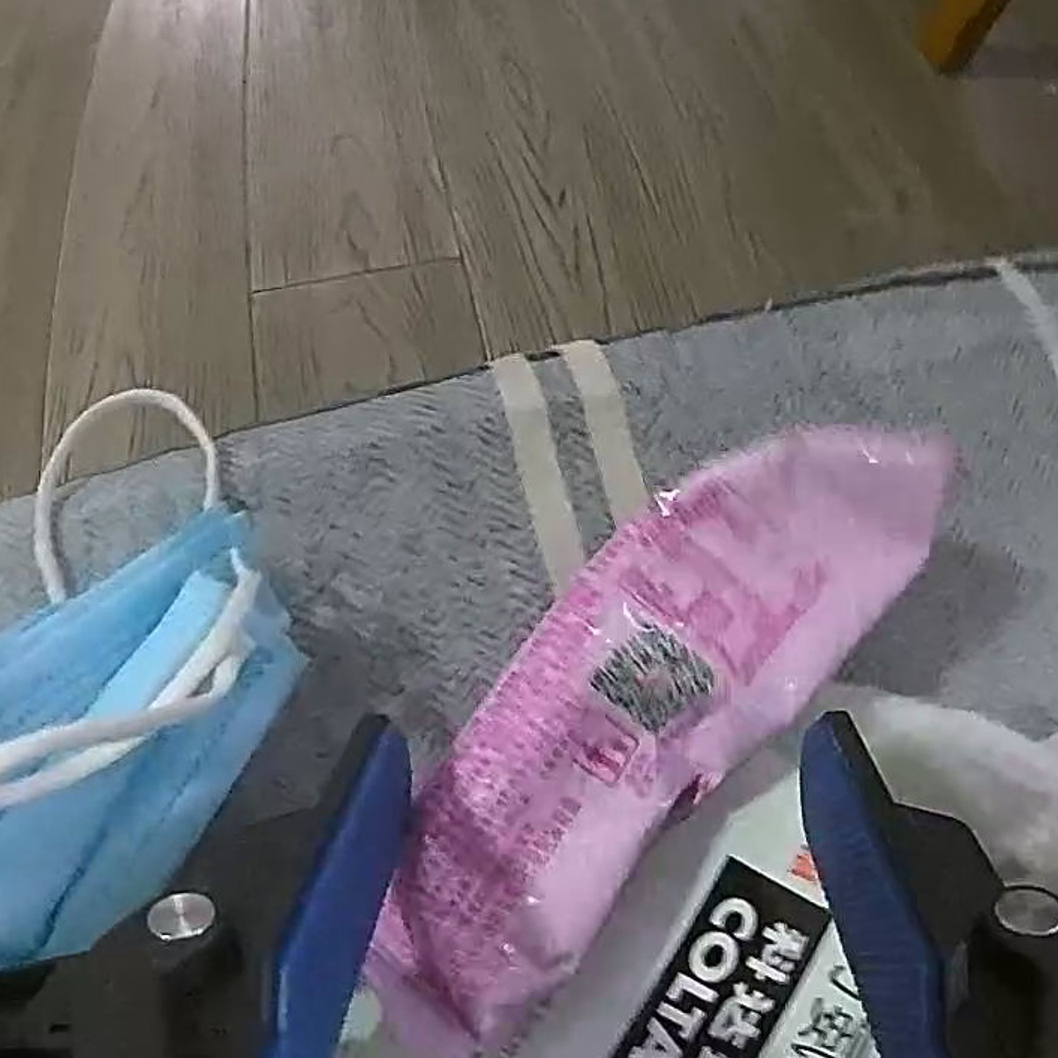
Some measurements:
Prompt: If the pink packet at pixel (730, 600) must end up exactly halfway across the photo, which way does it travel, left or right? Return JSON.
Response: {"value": "left"}

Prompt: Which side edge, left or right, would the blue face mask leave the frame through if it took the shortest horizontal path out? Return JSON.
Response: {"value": "left"}

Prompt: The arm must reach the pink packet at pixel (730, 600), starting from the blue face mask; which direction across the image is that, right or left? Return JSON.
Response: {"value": "right"}

